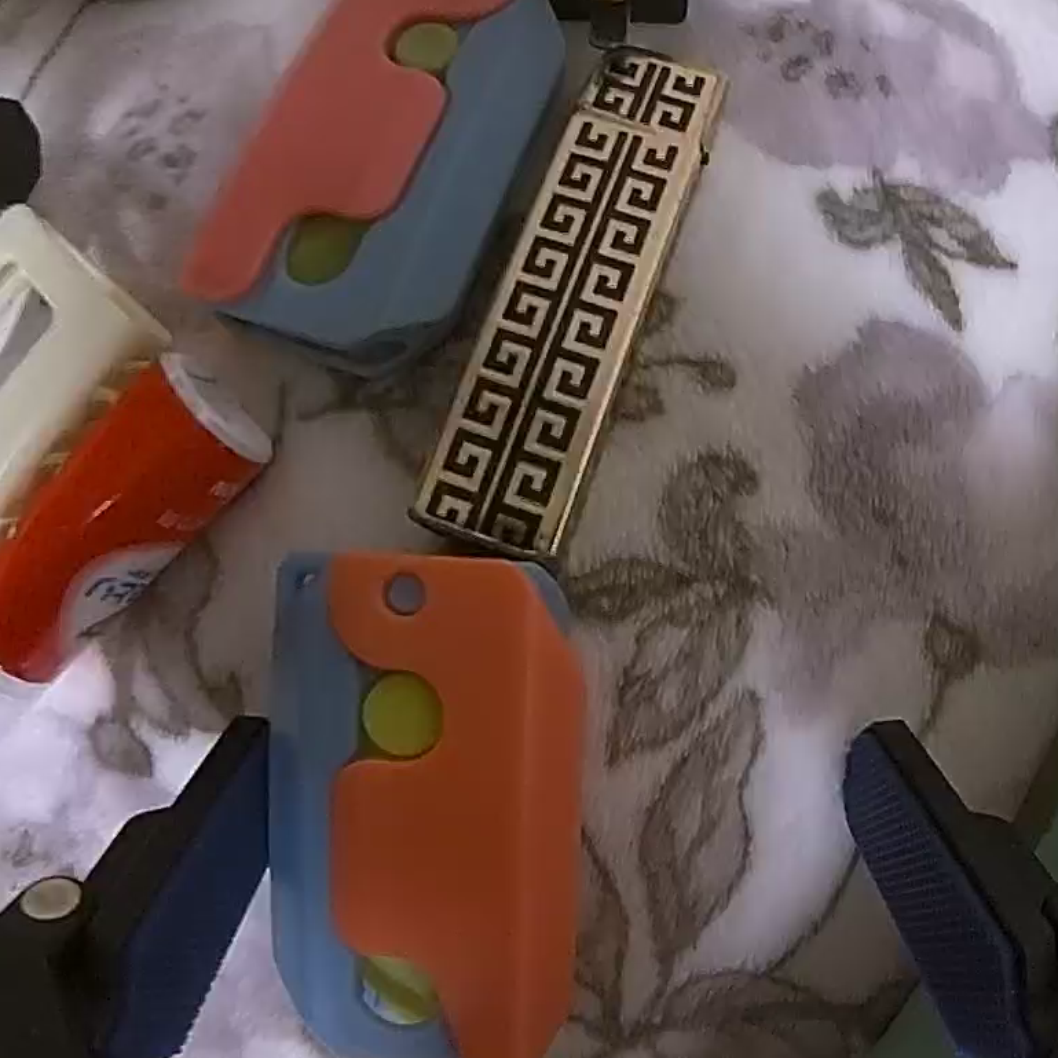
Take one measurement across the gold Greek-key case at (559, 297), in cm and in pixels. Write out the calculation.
Actual span ~ 2.0 cm
Opposite edges: (501, 275), (639, 327)
Span in pixels = sqrt((639 - 501)**2 + (327 - 275)**2) = 147 px
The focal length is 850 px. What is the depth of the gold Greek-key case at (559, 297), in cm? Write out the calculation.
Distance from the camera = focal length * actual span / span in pixels = 850 * 2.0 / 147 = 11.6 cm
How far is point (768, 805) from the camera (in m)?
0.115
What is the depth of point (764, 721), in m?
0.117
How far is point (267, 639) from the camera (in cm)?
12.2
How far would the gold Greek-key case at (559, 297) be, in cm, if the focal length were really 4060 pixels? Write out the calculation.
Distance from the camera = focal length * actual span / span in pixels = 4060 * 2.0 / 147 = 55.2 cm
